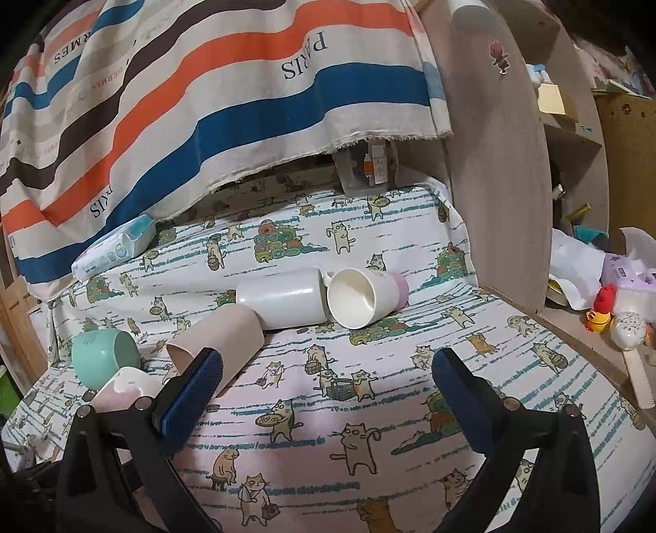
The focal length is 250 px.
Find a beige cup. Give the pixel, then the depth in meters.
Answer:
[222, 340], 0.246 meters

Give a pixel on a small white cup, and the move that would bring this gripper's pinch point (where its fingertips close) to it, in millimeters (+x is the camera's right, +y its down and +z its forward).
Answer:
(361,297), offset (46, -6, 233)

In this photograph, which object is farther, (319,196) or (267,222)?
(319,196)

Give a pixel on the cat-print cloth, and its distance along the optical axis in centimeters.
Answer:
(328, 431), 17.8 centimeters

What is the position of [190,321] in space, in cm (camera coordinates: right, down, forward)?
(-25.2, 8.1, 40.4)

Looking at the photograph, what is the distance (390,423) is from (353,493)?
0.226 feet

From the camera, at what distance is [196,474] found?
13.8cm

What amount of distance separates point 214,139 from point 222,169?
0.047m

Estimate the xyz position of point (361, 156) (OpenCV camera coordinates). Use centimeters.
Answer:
(4.9, -17.7, 34.0)

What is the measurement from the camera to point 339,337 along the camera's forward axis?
0.311 meters

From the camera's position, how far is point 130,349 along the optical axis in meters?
0.271

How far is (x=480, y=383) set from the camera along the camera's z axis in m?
0.074

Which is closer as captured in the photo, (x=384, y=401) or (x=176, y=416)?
(x=176, y=416)

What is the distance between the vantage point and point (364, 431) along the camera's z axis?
6.86 inches

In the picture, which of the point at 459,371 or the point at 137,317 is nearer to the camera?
the point at 459,371

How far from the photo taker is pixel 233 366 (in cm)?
25.3

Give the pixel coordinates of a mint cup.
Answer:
[105, 353]

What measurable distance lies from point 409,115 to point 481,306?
283mm

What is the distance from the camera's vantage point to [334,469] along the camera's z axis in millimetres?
143

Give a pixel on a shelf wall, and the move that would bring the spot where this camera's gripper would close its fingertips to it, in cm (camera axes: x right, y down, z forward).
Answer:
[504, 164], offset (22.6, -18.1, 11.2)

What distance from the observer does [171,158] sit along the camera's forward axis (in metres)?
0.338

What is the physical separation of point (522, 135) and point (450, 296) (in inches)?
10.32

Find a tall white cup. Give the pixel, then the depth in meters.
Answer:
[283, 297], 0.312 meters
